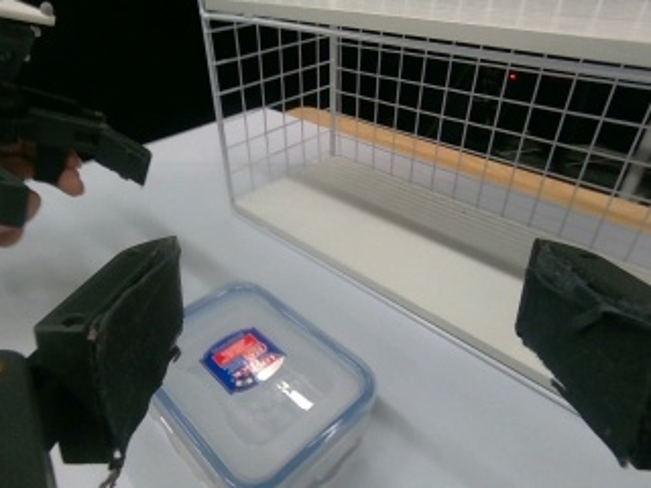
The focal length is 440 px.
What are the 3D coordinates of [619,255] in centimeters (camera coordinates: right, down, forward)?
(24.9, 0.9, 38.4)

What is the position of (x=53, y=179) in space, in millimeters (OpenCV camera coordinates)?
(-187, -44, 295)

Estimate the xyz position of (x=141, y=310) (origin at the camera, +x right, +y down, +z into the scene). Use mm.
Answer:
(-31, 11, 73)

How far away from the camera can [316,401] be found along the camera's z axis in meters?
0.215

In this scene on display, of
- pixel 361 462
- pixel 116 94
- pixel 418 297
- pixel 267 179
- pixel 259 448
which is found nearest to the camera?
pixel 259 448

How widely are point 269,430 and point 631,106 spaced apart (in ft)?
1.357

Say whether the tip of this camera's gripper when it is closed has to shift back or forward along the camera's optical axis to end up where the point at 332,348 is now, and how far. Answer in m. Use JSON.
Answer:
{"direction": "forward", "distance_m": 0.131}

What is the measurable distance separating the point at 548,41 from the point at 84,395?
223 millimetres

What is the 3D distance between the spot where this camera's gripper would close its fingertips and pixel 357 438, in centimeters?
15.1

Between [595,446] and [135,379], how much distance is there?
27.0cm

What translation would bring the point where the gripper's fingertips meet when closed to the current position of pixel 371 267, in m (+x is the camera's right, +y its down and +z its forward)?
(0.033, 0.013, 0.248)

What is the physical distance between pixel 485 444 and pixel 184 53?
2.648ft

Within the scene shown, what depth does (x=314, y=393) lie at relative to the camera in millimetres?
218

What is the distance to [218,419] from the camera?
0.673 feet

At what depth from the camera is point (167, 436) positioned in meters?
0.250

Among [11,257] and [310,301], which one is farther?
[11,257]

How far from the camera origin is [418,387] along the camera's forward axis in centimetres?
28.2

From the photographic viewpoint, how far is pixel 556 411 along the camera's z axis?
26.9 cm

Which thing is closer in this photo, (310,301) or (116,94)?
(310,301)

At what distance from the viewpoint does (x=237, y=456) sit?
191 millimetres

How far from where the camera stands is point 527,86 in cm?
45.1

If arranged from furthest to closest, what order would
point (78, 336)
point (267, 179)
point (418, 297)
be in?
1. point (267, 179)
2. point (418, 297)
3. point (78, 336)

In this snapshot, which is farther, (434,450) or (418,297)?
(418,297)

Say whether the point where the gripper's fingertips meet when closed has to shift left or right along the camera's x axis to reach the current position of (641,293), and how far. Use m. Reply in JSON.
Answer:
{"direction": "right", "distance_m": 0.046}

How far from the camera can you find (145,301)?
0.074 meters

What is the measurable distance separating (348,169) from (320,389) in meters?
0.327

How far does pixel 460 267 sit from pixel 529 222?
10.7cm
